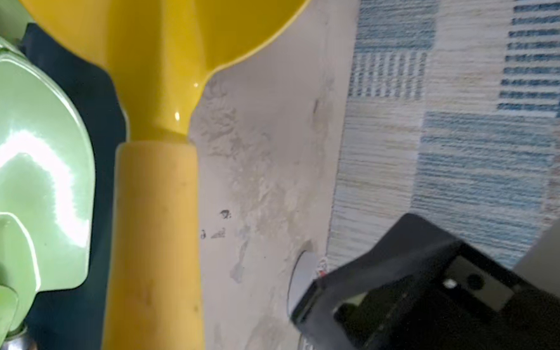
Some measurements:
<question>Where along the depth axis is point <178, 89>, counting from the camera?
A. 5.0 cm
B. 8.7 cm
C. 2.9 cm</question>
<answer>B.</answer>
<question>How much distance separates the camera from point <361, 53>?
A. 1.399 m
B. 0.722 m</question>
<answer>B.</answer>
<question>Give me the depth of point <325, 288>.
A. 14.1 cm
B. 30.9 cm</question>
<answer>A.</answer>
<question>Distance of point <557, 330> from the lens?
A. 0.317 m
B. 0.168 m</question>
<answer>B.</answer>
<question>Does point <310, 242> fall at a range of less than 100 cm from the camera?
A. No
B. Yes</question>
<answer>B.</answer>
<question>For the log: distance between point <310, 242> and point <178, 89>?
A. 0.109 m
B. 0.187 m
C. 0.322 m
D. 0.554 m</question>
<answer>D.</answer>
